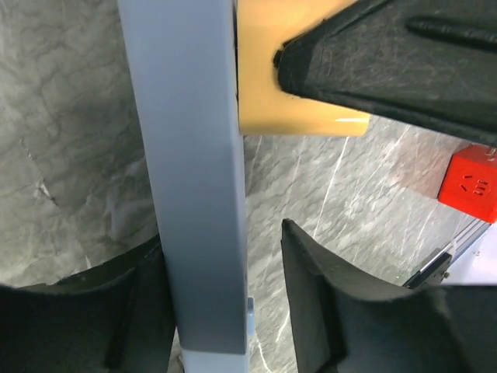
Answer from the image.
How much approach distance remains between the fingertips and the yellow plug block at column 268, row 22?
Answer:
~8 millimeters
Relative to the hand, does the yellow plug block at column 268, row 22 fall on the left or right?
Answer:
Right
